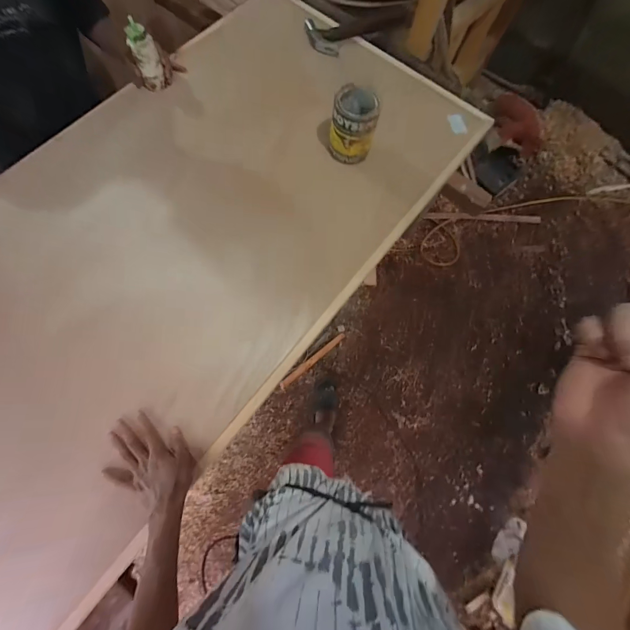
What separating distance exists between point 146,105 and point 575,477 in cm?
106.4

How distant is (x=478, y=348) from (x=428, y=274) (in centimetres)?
45.2

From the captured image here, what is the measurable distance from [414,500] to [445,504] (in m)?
0.14

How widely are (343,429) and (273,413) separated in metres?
0.32

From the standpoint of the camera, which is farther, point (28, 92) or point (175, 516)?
point (28, 92)

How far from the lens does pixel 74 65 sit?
0.81 meters

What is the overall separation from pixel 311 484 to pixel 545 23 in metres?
2.44

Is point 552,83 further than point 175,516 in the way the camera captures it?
Yes

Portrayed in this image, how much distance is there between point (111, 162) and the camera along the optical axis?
0.76 meters

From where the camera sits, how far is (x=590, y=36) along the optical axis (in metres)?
1.59

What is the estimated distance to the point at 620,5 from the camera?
1446 mm

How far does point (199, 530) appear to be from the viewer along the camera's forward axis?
1.27m

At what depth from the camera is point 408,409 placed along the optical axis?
4.819ft

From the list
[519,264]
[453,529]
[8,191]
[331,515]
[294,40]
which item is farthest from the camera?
[519,264]

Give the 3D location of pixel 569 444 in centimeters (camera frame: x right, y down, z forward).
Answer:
(20.3, 10.4, 25.5)

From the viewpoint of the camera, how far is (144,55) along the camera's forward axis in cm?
73.6

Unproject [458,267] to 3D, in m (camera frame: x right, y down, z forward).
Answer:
(0.781, -0.258, 1.733)

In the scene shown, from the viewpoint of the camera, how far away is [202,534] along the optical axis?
4.183ft

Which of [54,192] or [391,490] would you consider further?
[391,490]

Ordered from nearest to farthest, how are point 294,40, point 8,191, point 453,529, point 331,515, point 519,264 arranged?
1. point 331,515
2. point 8,191
3. point 294,40
4. point 453,529
5. point 519,264

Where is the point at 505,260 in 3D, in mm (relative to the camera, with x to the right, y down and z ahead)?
(1025, -291, 1716)

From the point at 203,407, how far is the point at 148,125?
70.7 centimetres

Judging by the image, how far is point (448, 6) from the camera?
1128 mm
